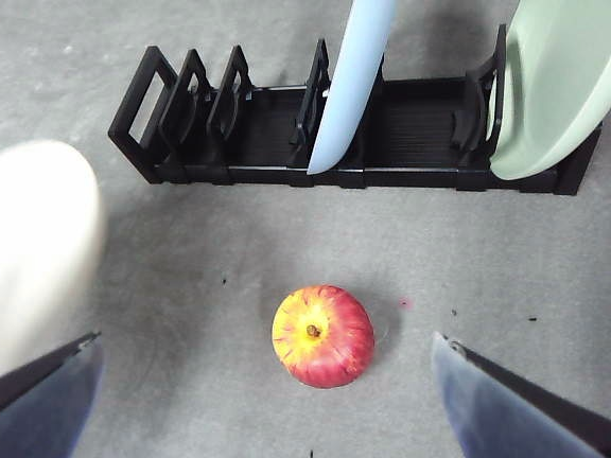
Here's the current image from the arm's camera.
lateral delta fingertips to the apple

1.2 inches to the right.

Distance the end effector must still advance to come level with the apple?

About 6.5 inches.

